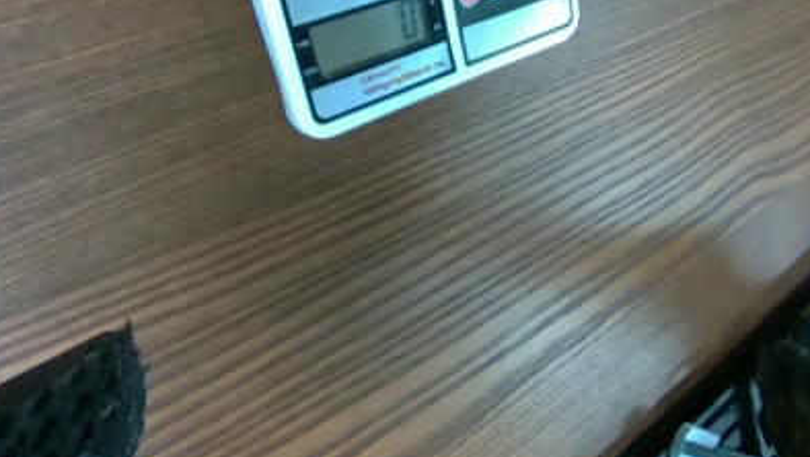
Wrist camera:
[request] How wide must the gripper open to fit around the display? Round it. Say it as you would aloud.
[reply] two centimetres
[request] Report the depth value at the display. Round it. Say it as you would aloud.
[reply] twenty-six centimetres
